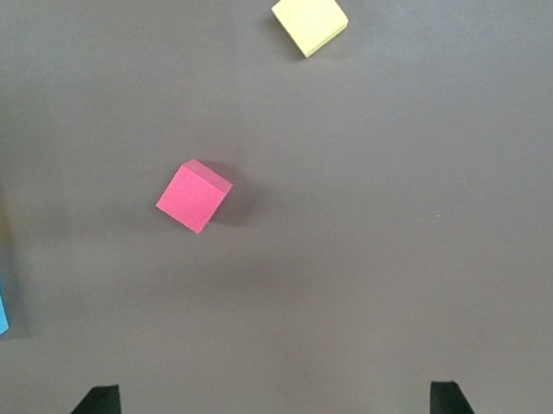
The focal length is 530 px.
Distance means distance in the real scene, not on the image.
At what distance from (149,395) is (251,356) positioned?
156mm

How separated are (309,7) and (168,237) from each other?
0.337 meters

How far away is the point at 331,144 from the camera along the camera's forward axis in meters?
0.652

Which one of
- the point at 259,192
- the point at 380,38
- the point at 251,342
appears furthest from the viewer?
the point at 251,342

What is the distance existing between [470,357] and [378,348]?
0.413 feet

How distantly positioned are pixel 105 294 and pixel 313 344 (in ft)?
0.945

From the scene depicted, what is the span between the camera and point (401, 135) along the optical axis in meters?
0.642

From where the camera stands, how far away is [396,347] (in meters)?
0.700

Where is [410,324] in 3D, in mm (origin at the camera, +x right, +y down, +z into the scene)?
(179, 157, 692)

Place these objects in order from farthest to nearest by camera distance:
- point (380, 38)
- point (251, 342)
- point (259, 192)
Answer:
1. point (251, 342)
2. point (259, 192)
3. point (380, 38)

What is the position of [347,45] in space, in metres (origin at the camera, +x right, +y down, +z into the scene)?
(0.086, -0.195, 0.626)

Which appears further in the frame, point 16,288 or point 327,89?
point 16,288

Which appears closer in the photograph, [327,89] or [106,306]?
[327,89]

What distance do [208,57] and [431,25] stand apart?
27.2cm

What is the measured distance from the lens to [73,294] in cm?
72.2

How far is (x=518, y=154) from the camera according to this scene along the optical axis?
2.081ft

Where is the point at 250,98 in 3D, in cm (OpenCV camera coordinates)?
(-3.2, -13.4, 64.9)

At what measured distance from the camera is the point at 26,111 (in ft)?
2.217

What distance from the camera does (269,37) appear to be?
0.632 metres

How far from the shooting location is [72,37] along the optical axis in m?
0.652

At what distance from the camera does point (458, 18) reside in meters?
0.608

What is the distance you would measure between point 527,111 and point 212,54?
39.3 cm
